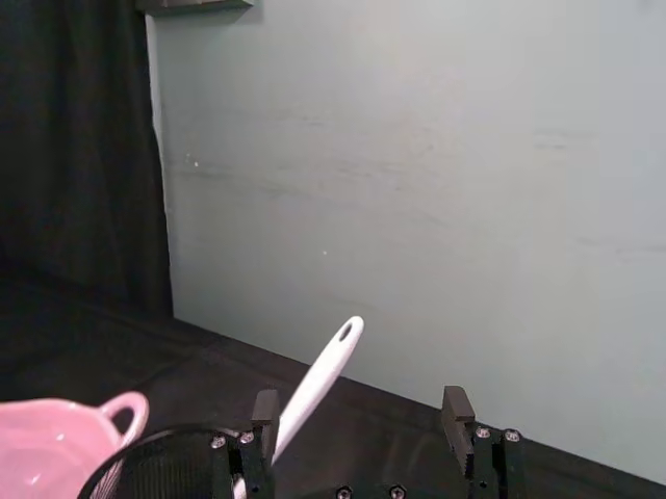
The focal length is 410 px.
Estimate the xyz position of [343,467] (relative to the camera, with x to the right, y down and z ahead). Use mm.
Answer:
(10, 183, 344)

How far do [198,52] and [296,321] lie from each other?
58.6cm

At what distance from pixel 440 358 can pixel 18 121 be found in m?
0.908

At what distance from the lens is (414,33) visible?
63.2cm

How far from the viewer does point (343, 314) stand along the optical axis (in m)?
0.813

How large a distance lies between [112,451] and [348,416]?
0.207m

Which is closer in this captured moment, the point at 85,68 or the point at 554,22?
the point at 554,22

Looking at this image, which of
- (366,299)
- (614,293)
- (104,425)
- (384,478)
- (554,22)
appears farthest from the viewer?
(366,299)

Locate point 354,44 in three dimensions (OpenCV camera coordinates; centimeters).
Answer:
(3.6, -34.3, 67.6)

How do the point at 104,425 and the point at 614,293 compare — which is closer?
the point at 104,425

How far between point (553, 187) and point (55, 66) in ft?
3.003

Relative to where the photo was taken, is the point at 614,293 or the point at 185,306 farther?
the point at 185,306

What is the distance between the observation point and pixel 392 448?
36.3 cm

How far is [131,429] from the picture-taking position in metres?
0.275

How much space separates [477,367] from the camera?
28.34 inches

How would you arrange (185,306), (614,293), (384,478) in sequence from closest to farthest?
(384,478) → (614,293) → (185,306)

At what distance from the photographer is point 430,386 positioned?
0.769m

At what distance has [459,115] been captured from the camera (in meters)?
0.633

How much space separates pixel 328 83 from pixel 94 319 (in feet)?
1.726

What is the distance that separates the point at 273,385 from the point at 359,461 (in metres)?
0.129

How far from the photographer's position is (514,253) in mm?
645

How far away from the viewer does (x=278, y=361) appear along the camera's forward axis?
0.479 m

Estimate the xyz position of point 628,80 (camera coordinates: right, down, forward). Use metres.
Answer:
(0.387, -0.223, 0.532)
